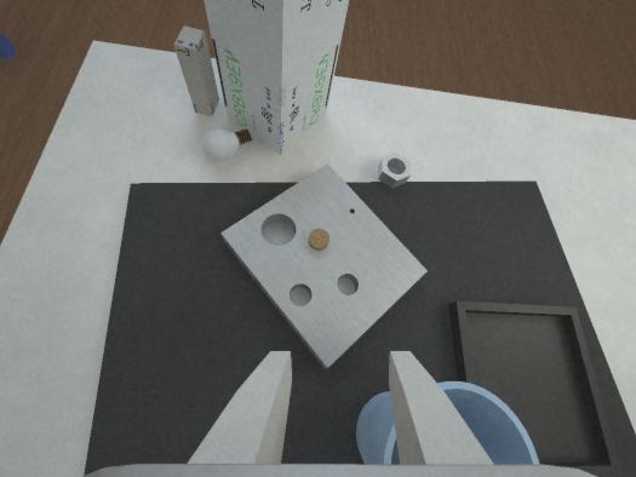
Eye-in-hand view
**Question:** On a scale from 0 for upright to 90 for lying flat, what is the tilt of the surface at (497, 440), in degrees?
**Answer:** 7

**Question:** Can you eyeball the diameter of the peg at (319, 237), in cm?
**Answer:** 1.5

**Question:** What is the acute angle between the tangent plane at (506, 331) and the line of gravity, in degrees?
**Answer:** 90

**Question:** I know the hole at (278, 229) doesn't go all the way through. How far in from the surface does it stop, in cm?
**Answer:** 1.5

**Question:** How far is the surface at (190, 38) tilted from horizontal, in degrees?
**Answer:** 1

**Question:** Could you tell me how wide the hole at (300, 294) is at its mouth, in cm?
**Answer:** 1.5

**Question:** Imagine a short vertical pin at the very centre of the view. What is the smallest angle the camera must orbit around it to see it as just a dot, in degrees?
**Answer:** 22

